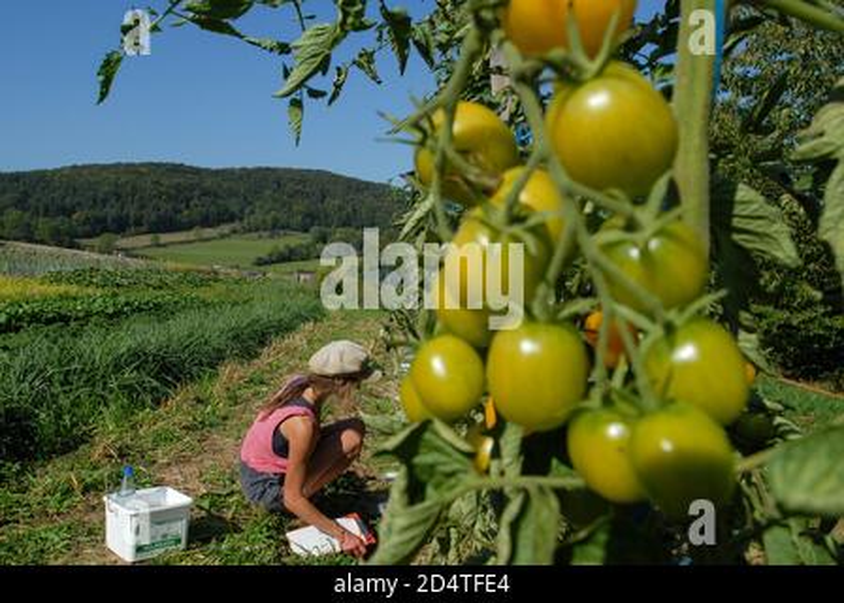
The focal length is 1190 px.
Q: distance from the white crate @ 147,522 to the point at 613,200, in metres?
A: 2.9 m.
Q: distance from the beige cap @ 341,360 to the point at 127,387, in metres?
A: 2.7 m.
Q: distance from the point at 470,249 to the point at 460,360, in metres?
A: 0.2 m.
Q: How far does the white crate lie from the point of view of this shot, in metres?
A: 4.5 m.
Q: Depth check: which is nearer the camera, the beige cap or the point at 613,200?
A: The point at 613,200.
Q: Say the depth of the point at 470,249. (in metres)
A: 2.1 m.
Q: Let me know the depth of the point at 127,387. (in metres)
A: 7.2 m.
Q: Estimate the camera's range to the point at 460,360. (in metres)
A: 2.2 m.
